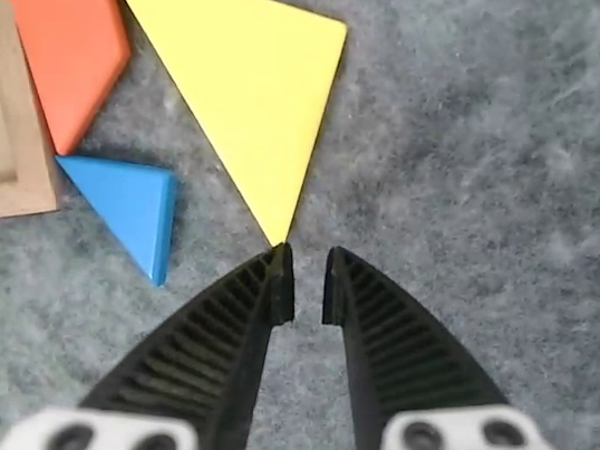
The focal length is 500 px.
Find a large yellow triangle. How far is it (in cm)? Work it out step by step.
Pixel: (250, 59)
Edges: (185, 97), (320, 17)
Apparent size = √((320 - 185)² + (97 - 17)²) = 157 px
Physical size ≈ 4.6 cm
Depth = focal length × physical size / apparent size = 500 × 4.6 / 157 = 14.6 cm
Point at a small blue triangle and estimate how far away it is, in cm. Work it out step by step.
Pixel: (134, 195)
Edges: (106, 222), (170, 171)
Apparent size = √((170 - 106)² + (222 - 171)²) = 82 px
Physical size ≈ 2.5 cm
Depth = focal length × physical size / apparent size = 500 × 2.5 / 82 = 15.2 cm
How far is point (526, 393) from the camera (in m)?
0.17
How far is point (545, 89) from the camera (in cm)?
15.1
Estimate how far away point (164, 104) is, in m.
0.15
